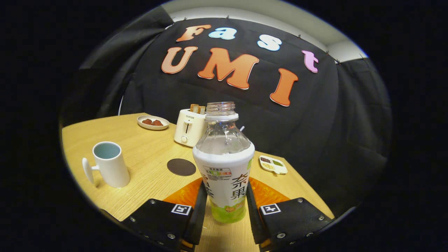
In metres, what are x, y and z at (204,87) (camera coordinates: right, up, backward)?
(-0.139, 0.306, -0.663)

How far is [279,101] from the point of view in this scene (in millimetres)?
655

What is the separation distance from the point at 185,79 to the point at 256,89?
0.469 meters

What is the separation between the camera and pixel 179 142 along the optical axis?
1.473 ft

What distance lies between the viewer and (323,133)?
675 millimetres

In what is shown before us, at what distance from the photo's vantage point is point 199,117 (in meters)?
0.445

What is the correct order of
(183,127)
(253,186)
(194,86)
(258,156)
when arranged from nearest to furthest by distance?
1. (253,186)
2. (183,127)
3. (258,156)
4. (194,86)

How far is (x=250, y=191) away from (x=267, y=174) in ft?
1.228

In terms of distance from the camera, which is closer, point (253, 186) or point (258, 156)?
point (253, 186)

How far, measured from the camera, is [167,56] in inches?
24.95

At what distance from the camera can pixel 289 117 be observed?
2.207ft

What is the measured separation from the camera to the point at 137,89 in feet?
2.335

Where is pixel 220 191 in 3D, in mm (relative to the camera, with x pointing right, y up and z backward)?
(-7, -66, -96)

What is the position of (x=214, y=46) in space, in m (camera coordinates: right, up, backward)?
(-0.093, 0.681, -0.597)

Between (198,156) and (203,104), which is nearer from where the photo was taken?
(198,156)

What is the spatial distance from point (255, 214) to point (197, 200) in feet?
0.173

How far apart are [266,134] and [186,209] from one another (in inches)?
27.72

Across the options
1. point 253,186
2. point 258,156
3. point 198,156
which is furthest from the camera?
point 258,156

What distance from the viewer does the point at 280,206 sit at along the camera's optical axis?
0.063 m

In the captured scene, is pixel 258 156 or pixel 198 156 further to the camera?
pixel 258 156

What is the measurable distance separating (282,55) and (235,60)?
36.7 cm

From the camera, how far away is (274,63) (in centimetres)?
60.0

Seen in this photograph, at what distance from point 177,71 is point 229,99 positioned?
458 mm
